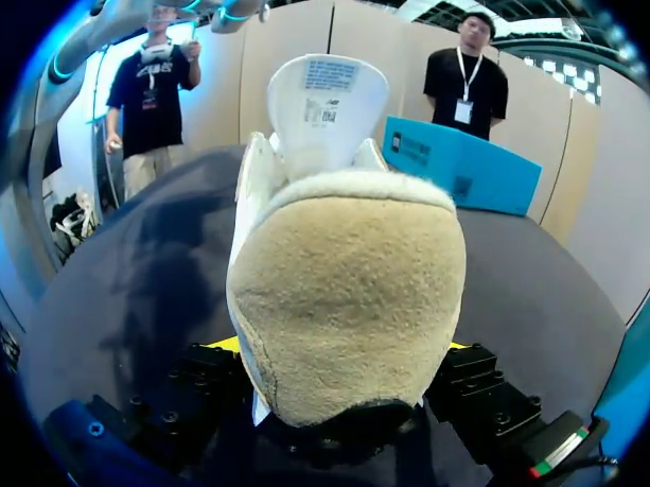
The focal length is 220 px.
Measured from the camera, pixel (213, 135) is 164.4 centimeters away.
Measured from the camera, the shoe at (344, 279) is 4.9 centimeters away.
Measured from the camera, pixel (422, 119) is 149.8 centimeters away.
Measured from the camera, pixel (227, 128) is 162.9 centimeters away.
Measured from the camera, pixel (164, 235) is 23.7 centimeters away.
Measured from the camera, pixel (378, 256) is 4.8 centimeters away.
